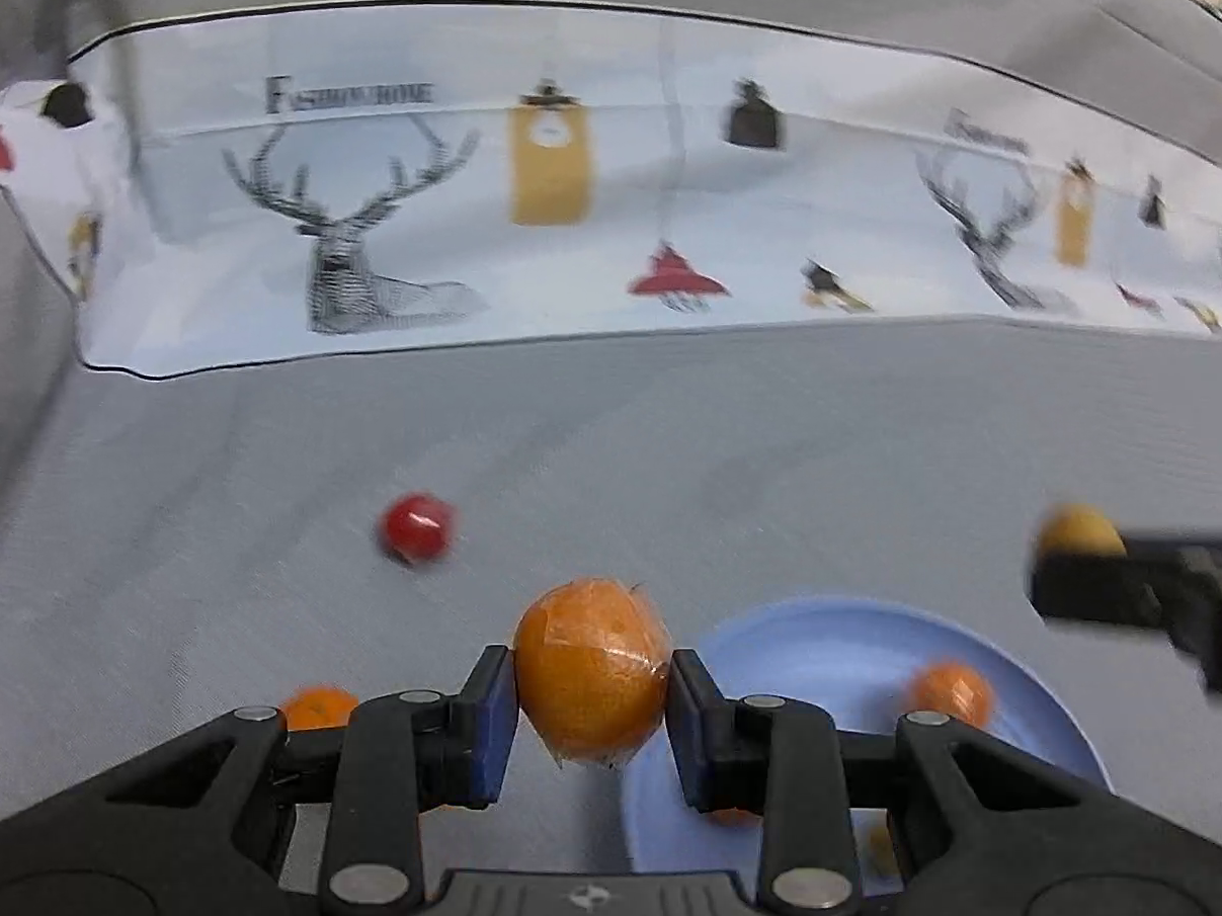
If the blue plate at (839, 654) were pushed a little toward the right edge of the frame, would it get farther from the centre? Format: JSON Answer: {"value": "yes"}
Suppose the orange fruit at (592, 645) and the red fruit at (417, 525) traded spots. Would the orange fruit at (592, 645) then be farther from the camera than the red fruit at (417, 525)? Format: JSON Answer: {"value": "yes"}
If you ran a tape measure from the lens to each object, which of the red fruit at (417, 525) or the orange fruit at (592, 645) would give the larger reading? Format: JSON Answer: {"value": "the red fruit"}
